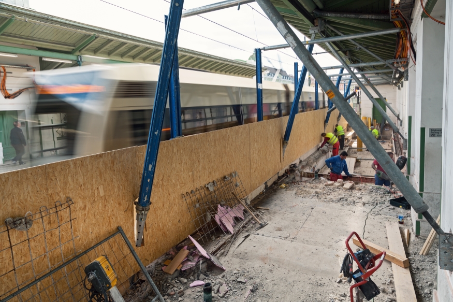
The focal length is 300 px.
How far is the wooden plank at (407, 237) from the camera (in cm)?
546.5
